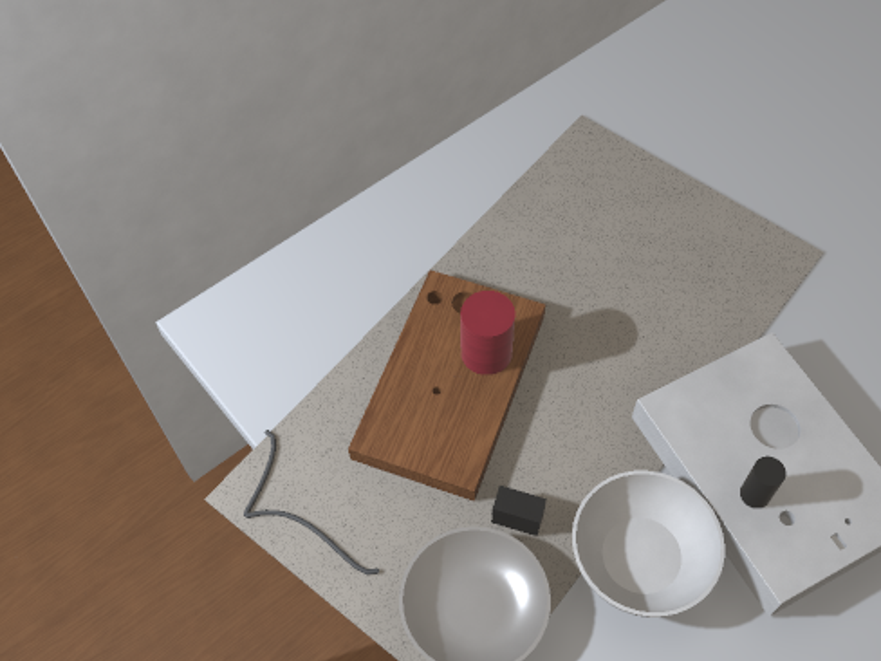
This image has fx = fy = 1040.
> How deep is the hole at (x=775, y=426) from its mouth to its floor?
0.6 centimeters
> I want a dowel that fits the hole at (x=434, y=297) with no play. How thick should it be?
1.5 centimeters
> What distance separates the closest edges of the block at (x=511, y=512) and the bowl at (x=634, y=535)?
2.6 centimeters
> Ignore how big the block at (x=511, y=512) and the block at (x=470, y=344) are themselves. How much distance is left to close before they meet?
1.8 centimeters
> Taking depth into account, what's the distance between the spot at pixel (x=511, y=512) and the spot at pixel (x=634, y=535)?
10.5 centimeters
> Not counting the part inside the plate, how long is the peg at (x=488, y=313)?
6.5 centimeters
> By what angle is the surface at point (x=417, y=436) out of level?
0 deg
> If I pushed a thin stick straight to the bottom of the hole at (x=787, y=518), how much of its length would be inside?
1.1 centimeters
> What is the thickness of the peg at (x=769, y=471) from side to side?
2.5 centimeters
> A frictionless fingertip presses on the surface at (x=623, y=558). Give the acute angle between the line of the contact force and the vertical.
0 deg
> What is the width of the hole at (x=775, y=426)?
4.1 centimeters
